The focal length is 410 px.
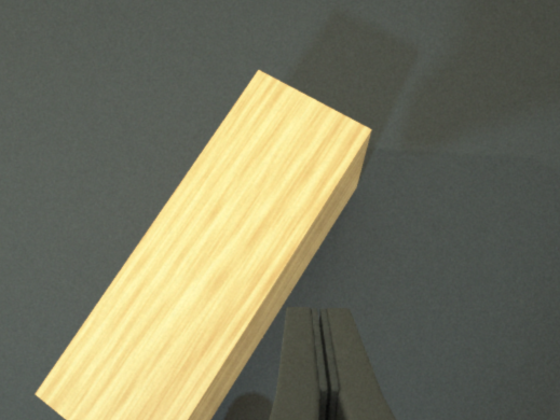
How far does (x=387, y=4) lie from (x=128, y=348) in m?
0.23

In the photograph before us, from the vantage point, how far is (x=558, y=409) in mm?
183

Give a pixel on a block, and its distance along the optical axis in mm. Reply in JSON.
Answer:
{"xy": [208, 277], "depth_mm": 143}

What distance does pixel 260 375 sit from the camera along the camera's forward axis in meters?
0.20

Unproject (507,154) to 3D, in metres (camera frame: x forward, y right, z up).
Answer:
(0.214, 0.119, 0.029)

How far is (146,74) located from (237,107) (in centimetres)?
11.9

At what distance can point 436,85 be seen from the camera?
0.746ft

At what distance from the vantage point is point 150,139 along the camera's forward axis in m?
0.24

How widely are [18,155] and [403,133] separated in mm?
222

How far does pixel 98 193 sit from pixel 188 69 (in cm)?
8.9

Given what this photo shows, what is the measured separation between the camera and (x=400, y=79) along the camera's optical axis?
0.757 ft

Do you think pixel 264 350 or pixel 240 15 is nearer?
pixel 264 350

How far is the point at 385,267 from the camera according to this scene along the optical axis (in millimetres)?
206

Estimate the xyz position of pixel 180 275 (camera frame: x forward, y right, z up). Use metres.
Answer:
(0.144, -0.035, -0.023)

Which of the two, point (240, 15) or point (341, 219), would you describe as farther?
point (240, 15)

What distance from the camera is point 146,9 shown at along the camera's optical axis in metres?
0.26

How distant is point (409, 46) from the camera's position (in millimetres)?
235
